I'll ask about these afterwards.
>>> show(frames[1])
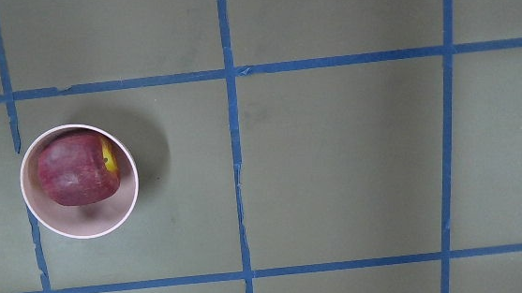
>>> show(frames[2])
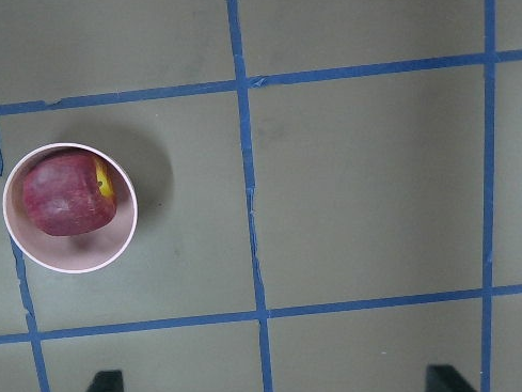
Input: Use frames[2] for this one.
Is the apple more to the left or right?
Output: left
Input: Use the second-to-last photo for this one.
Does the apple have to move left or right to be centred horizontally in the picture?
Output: right
